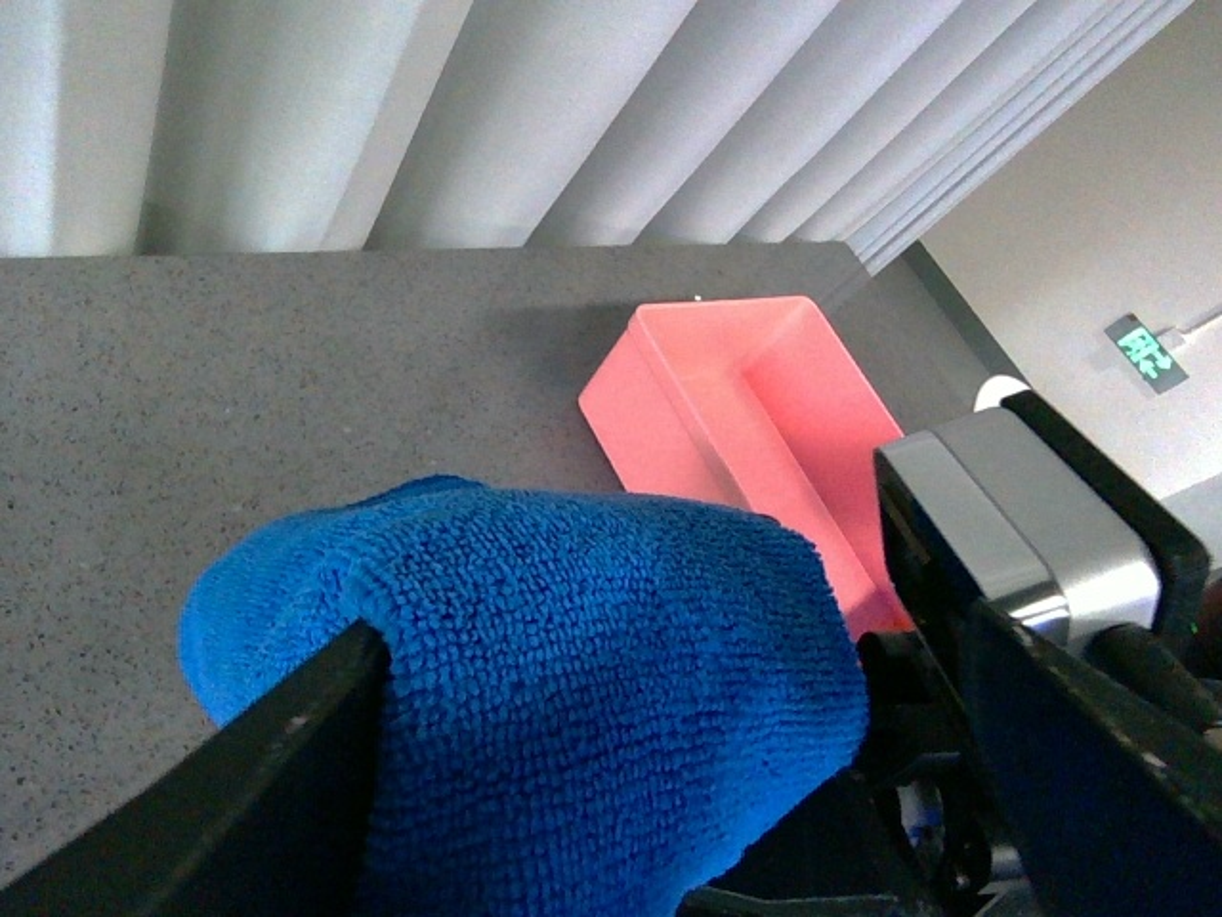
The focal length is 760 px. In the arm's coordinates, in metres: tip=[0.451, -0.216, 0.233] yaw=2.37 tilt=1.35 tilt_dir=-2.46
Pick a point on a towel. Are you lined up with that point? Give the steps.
Towel: at (552, 667)
Spot straight below the gripper: (667, 640)
Error right in the picture ≈ -0.016 m
Error up in the picture ≈ -0.008 m
Picture right, in the arm's axes = (cos(yaw), sin(yaw)) = (cos(2.37), sin(2.37)) = (-0.717, 0.697)
Picture up, in the arm's axes = (-sin(yaw), cos(yaw)) = (-0.697, -0.717)
Move = error right × picture right + error up × picture up = -0.016 × (-0.717, 0.697) + (-0.008) × (-0.697, -0.717) = (0.017, -0.005) m
New position = tip + move = (0.451, -0.216) + (0.017, -0.005) = (0.468, -0.221) m
Distance to move = √(0.017² + (-0.005)²) = 0.018 m
Lined up (within 0.02 m)? 0.018 < 0.02, so yes
